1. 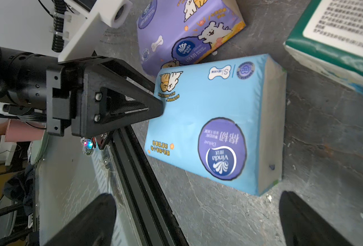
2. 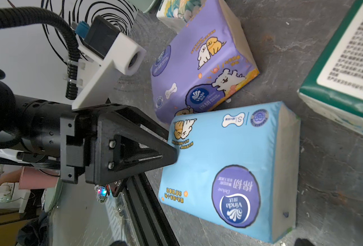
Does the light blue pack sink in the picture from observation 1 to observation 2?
Yes
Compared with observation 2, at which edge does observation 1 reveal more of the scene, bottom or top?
Bottom
